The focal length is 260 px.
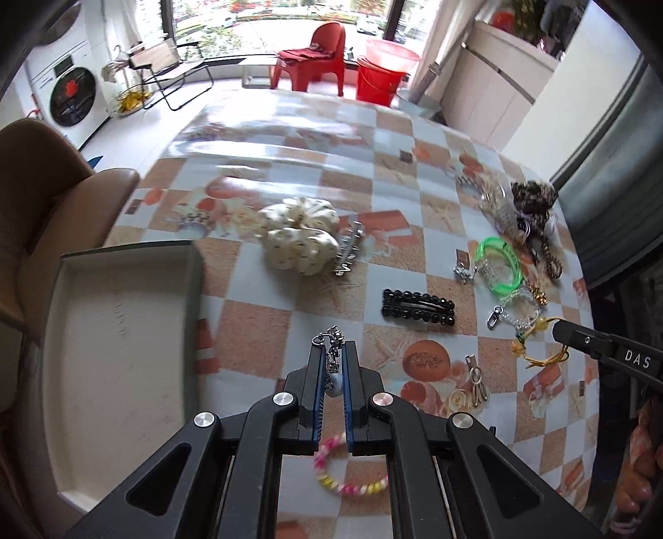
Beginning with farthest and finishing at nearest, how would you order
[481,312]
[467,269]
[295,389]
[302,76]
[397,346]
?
[302,76]
[467,269]
[481,312]
[397,346]
[295,389]

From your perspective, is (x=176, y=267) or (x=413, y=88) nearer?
(x=176, y=267)

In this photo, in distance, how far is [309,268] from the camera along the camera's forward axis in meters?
0.23

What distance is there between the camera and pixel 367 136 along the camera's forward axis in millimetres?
349

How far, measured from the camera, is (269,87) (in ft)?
4.60

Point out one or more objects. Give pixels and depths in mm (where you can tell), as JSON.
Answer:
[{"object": "green bangle", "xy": [497, 265]}, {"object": "open tray", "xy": [124, 332], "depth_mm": 189}, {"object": "table", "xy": [257, 327], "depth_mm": 221}, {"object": "black bead clip", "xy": [418, 308], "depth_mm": 243}, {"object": "yellow cord bracelet", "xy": [535, 352]}, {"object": "small silver chain charm", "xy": [330, 344]}]

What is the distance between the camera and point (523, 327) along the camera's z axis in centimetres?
26.0

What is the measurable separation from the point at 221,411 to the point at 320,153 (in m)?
0.33

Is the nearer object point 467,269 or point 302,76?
point 467,269

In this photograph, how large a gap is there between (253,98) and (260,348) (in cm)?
43.5

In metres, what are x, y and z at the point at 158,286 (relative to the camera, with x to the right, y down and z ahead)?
(-0.177, 0.003, 0.214)

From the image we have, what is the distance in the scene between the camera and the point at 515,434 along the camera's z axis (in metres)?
0.20

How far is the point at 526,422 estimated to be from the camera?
21.0 cm

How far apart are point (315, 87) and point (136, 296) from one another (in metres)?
1.88

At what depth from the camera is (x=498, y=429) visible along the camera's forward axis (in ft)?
0.67

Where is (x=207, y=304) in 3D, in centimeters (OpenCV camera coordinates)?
(-12.1, 2.0, 22.3)

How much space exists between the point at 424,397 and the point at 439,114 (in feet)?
6.25

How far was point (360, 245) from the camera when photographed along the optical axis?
0.27m
